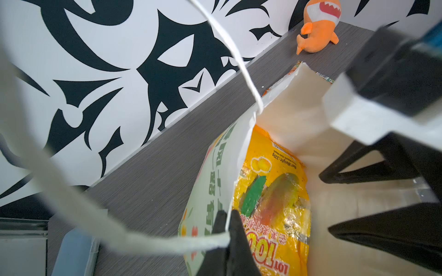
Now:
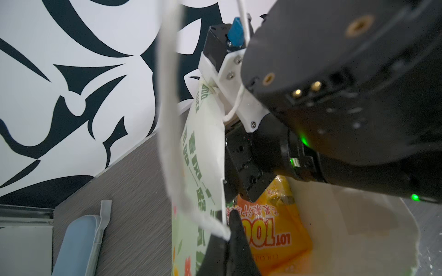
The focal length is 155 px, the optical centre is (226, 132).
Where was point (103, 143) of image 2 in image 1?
[99, 152]
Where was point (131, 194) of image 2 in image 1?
[127, 202]
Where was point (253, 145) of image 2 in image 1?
moved
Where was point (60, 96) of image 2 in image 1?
[58, 110]
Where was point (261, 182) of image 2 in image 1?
moved
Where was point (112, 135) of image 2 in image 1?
[108, 144]
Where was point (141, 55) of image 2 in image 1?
[137, 69]
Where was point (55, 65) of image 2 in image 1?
[54, 81]
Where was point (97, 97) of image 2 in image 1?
[94, 109]
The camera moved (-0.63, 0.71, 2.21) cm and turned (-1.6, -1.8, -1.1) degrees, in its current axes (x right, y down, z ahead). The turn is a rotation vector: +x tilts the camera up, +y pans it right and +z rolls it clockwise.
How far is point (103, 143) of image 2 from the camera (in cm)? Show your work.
In image 1: (99, 152)
Lens distortion: small
Corrected for the turn = (99, 152) rotated by (1.6, 1.8, 1.1) degrees = (107, 145)
Shift in x = 107 - 103 = 4 px, too small to triangulate
Depth ~ 43.5 cm
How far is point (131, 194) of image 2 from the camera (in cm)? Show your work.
In image 1: (127, 202)
Lens distortion: small
Corrected for the turn = (127, 202) rotated by (1.6, 1.8, 1.1) degrees = (134, 194)
Shift in x = 134 - 131 = 3 px, too small to triangulate
Depth ~ 39.6 cm
